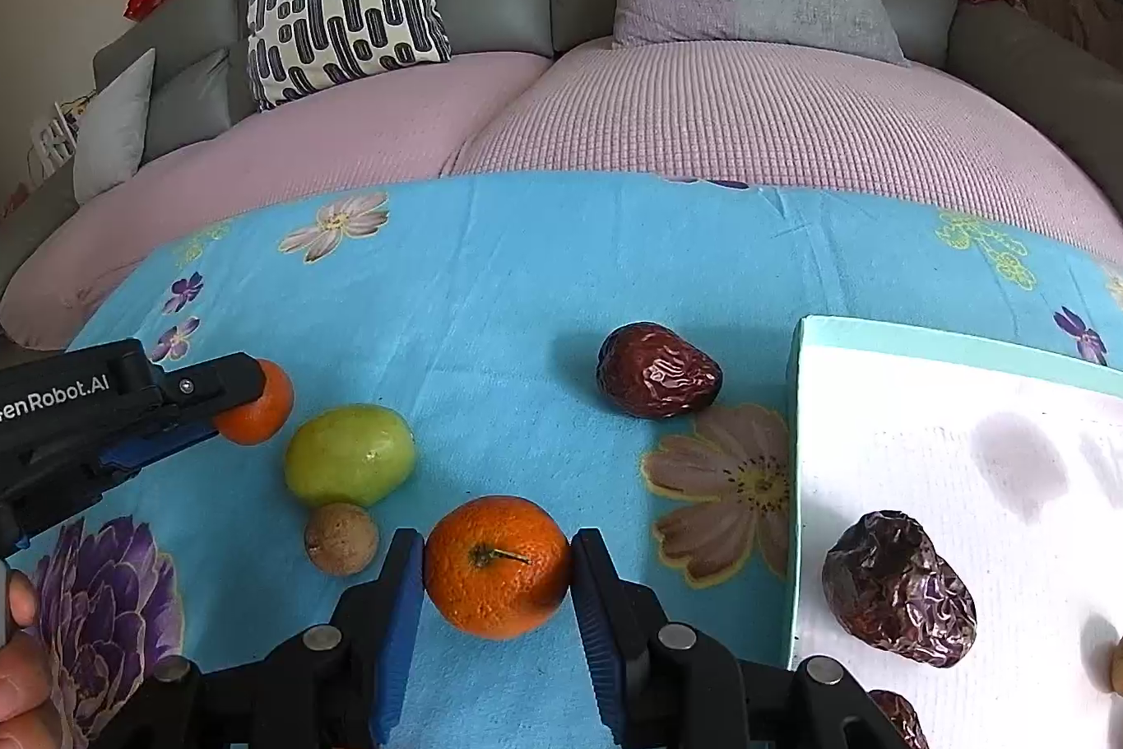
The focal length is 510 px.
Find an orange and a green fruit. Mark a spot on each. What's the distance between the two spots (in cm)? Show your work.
Orange: at (496, 559), depth: about 10.9 cm
Green fruit: at (354, 451), depth: about 17.1 cm
Difference in the image plane: about 5.2 cm
Depth difference = 17.1 - 10.9 = 6.2 cm
Total distance = sqrt(difference in the image plane^2 + depth difference^2) = sqrt(5.2^2 + 6.2^2) = 8.1 cm
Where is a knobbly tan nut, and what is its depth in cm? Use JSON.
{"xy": [341, 540], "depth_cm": 15.8}
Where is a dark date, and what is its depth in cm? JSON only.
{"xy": [889, 588], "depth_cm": 8.8}
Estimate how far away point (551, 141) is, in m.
0.36
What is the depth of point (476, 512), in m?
0.12
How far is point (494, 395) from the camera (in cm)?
20.2
